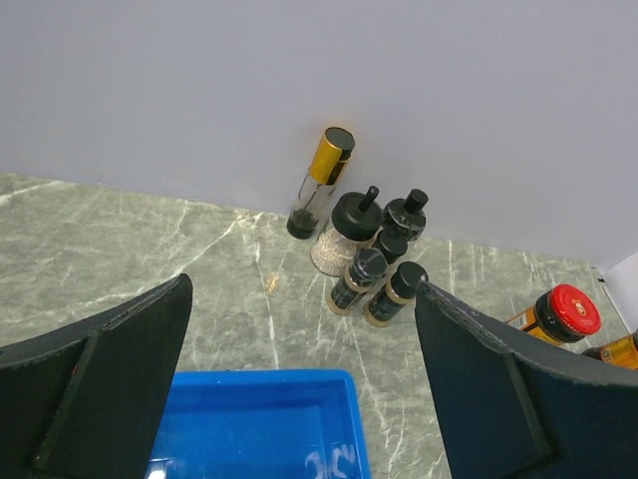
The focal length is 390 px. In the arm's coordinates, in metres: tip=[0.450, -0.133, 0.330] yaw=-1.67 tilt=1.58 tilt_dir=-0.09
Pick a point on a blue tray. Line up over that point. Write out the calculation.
Blue tray: at (237, 424)
Going straight down, the gripper lands at: (208, 454)
Error right in the picture ≈ 0.024 m
Error up in the picture ≈ 0.030 m
Picture right, in the arm's axes = (cos(yaw), sin(yaw)) = (cos(-1.67), sin(-1.67)) = (-0.099, -0.995)
Picture up, in the arm's axes = (-sin(yaw), cos(yaw)) = (0.995, -0.099)
Move = error right × picture right + error up × picture up = 0.024 × (-0.099, -0.995) + 0.030 × (0.995, -0.099) = (0.027, -0.027) m
Target = tip + move = (0.450, -0.133) + (0.027, -0.027) = (0.477, -0.160) m
Length of the move = √(0.027² + (-0.027)²) = 0.038 m
Lined up before the move (within 0.02 m)? 0.038 ≥ 0.02, so no
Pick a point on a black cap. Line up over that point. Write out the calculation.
Black cap: at (357, 215)
Going straight down, the gripper lands at: (208, 454)
Error right in the picture ≈ 0.119 m
Error up in the picture ≈ 0.252 m
Picture right, in the arm's axes = (cos(yaw), sin(yaw)) = (cos(-1.67), sin(-1.67)) = (-0.099, -0.995)
Picture up, in the arm's axes = (-sin(yaw), cos(yaw)) = (0.995, -0.099)
Move = error right × picture right + error up × picture up = 0.119 × (-0.099, -0.995) + 0.252 × (0.995, -0.099) = (0.239, -0.143) m
Target = tip + move = (0.450, -0.133) + (0.239, -0.143) = (0.689, -0.276) m
Length of the move = √(0.239² + (-0.143)²) = 0.279 m
Lined up before the move (within 0.02 m)? 0.279 ≥ 0.02, so no
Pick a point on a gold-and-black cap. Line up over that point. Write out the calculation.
Gold-and-black cap: at (335, 147)
Going straight down, the gripper lands at: (208, 454)
Error right in the picture ≈ 0.066 m
Error up in the picture ≈ 0.285 m
Picture right, in the arm's axes = (cos(yaw), sin(yaw)) = (cos(-1.67), sin(-1.67)) = (-0.099, -0.995)
Picture up, in the arm's axes = (-sin(yaw), cos(yaw)) = (0.995, -0.099)
Move = error right × picture right + error up × picture up = 0.066 × (-0.099, -0.995) + 0.285 × (0.995, -0.099) = (0.277, -0.094) m
Target = tip + move = (0.450, -0.133) + (0.277, -0.094) = (0.727, -0.227) m
Length of the move = √(0.277² + (-0.094)²) = 0.293 m
Lined up before the move (within 0.02 m)? 0.293 ≥ 0.02, so no
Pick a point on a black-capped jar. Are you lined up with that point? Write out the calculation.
Black-capped jar: at (400, 289)
Going straight down, the gripper lands at: (208, 454)
Error right in the picture ≈ 0.179 m
Error up in the picture ≈ 0.172 m
Picture right, in the arm's axes = (cos(yaw), sin(yaw)) = (cos(-1.67), sin(-1.67)) = (-0.099, -0.995)
Picture up, in the arm's axes = (-sin(yaw), cos(yaw)) = (0.995, -0.099)
Move = error right × picture right + error up × picture up = 0.179 × (-0.099, -0.995) + 0.172 × (0.995, -0.099) = (0.153, -0.195) m
Target = tip + move = (0.450, -0.133) + (0.153, -0.195) = (0.603, -0.328) m
Length of the move = √(0.153² + (-0.195)²) = 0.248 m
Lined up (within 0.02 m)? 0.248 ≥ 0.02, so no
